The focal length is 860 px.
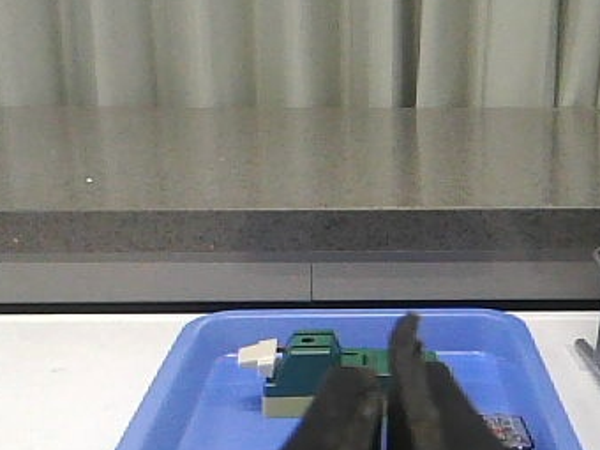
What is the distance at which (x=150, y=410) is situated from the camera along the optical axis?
0.546m

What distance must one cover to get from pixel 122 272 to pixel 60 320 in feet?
0.214

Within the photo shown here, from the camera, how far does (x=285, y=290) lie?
77.8 cm

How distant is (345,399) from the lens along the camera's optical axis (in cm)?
10.6

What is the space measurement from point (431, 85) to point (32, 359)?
81.0 centimetres

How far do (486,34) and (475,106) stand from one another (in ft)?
0.362

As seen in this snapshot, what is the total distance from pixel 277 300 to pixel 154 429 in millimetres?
268

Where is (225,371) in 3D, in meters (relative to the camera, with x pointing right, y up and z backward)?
(-0.055, -0.109, -0.651)

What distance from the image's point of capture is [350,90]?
1.356 meters

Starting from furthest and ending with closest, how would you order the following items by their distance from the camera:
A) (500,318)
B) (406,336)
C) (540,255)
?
(540,255), (500,318), (406,336)

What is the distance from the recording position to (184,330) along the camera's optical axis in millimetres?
665

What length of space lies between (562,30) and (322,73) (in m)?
0.373

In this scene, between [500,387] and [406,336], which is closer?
[406,336]

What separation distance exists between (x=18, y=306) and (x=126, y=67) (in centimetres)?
65.3

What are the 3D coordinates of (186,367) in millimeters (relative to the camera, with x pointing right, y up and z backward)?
(-79, -100, -617)

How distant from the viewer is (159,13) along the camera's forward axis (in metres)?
1.368

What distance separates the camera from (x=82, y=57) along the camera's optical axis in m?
1.384

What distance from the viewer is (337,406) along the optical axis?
104mm

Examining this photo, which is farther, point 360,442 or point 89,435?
point 89,435

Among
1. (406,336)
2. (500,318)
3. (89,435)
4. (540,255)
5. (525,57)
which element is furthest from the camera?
(525,57)

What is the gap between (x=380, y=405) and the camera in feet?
0.363

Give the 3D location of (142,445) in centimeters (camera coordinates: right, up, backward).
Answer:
(-8.9, -12.6, -50.7)
